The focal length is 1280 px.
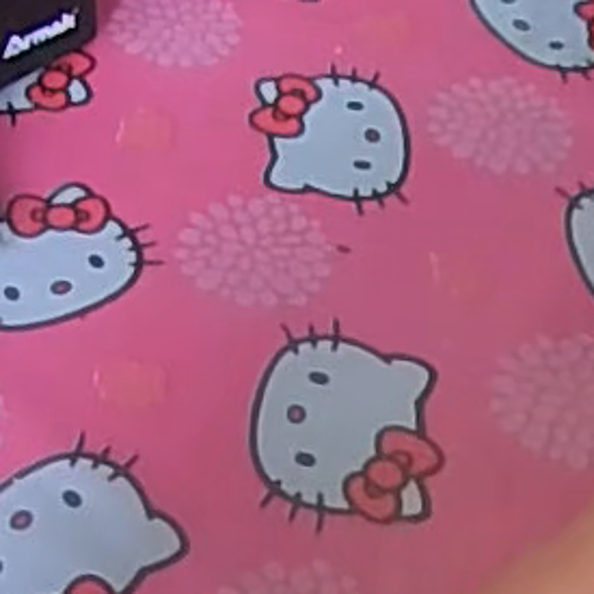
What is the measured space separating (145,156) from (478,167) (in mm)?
157

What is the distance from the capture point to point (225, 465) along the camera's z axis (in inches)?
19.99

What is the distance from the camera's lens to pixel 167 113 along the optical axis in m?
0.62

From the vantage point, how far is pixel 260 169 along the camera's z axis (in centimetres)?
60.3

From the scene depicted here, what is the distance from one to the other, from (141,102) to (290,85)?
7.6 cm

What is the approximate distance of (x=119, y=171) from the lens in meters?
0.59

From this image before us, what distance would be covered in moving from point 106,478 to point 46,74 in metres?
0.23

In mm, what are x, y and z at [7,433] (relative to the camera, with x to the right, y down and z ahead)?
(-116, 55, 509)

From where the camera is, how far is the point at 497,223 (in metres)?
0.59

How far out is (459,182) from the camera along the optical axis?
1.993 feet

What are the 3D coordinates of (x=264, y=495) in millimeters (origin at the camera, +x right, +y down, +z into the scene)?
(-13, 77, 501)

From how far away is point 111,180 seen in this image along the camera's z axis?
0.59 metres

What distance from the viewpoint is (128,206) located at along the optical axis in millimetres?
583

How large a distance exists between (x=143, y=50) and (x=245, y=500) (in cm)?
26.1

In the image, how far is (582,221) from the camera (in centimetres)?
59.8

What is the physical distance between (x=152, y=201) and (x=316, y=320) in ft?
0.32

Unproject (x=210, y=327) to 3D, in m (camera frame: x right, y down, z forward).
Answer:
(-0.037, 0.013, 0.547)

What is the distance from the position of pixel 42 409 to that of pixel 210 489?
0.253 ft
